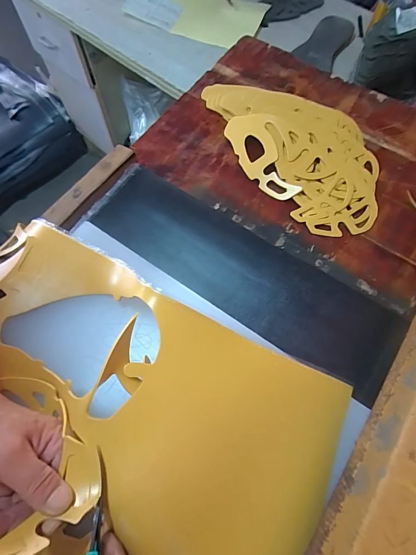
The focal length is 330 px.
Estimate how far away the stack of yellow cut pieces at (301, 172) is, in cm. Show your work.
Edges: (211, 85), (371, 228)
Physical size ≈ 33.9 cm
Apparent size = sqrt((371 - 211)^2 + (228 - 85)^2) = 215 px
Depth = focal length * physical size / apparent size = 330 * 33.9 / 215 = 52.0 cm
